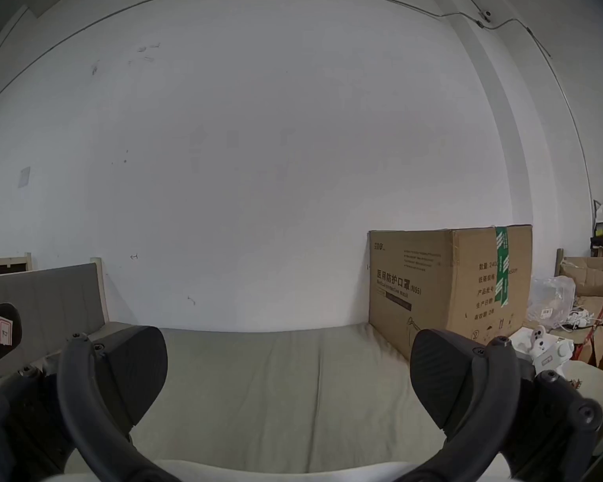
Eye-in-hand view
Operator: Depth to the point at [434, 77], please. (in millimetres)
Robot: 1155
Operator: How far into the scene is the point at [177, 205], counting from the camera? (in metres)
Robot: 1.010
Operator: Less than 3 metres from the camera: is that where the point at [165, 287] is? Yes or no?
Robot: yes
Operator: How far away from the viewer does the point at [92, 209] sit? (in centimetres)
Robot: 93.2
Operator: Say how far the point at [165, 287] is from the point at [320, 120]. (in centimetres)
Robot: 121.4
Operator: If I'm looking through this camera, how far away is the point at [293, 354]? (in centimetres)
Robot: 84.0
